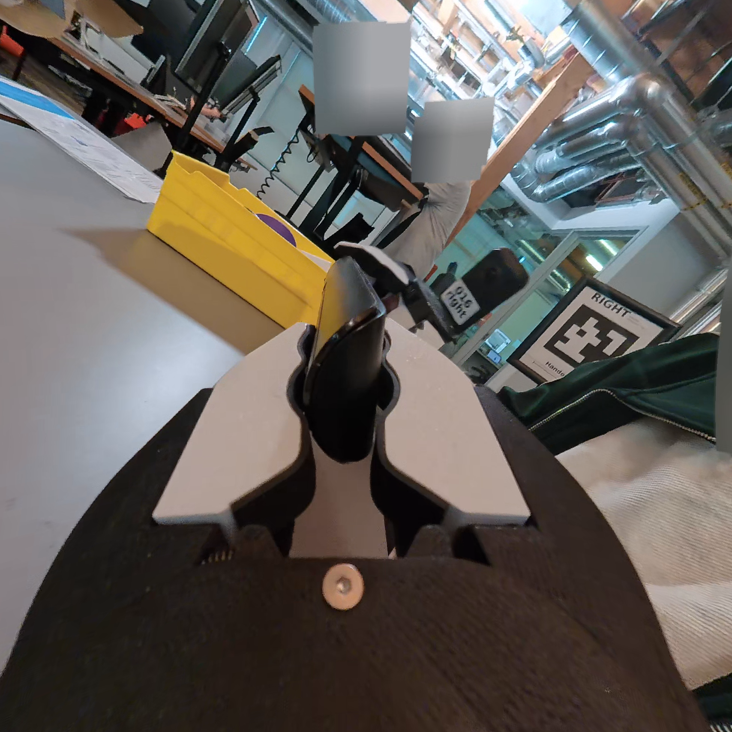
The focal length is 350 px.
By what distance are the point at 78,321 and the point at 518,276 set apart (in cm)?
34.7

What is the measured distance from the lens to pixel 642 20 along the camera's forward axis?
223.5 centimetres

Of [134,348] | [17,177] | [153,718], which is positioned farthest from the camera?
[17,177]

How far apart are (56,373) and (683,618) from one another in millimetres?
398

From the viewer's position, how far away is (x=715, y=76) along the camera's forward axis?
2308 millimetres

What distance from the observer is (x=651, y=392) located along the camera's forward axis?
33.7 cm

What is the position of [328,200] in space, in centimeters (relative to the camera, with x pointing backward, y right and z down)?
(-171.5, -19.9, -85.1)

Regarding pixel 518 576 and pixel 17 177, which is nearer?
pixel 518 576

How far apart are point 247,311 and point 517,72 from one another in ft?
11.040

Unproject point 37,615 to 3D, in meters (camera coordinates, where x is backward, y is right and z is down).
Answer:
(-0.050, -0.048, 0.036)

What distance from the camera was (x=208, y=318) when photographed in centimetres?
35.7

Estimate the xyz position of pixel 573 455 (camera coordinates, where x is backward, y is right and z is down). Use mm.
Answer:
(-356, 202, 86)

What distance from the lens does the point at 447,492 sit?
0.227 feet

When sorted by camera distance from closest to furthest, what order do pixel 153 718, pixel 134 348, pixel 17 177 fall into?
pixel 153 718, pixel 134 348, pixel 17 177

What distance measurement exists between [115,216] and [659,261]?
361.5cm

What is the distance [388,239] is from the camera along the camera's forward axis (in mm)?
1868

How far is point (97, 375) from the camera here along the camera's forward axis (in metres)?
0.203

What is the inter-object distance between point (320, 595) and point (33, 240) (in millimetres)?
357

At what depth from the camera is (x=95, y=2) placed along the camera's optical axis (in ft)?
5.527

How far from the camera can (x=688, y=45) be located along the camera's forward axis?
7.840 feet

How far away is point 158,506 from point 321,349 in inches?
1.87

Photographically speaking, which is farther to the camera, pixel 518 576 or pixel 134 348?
pixel 134 348
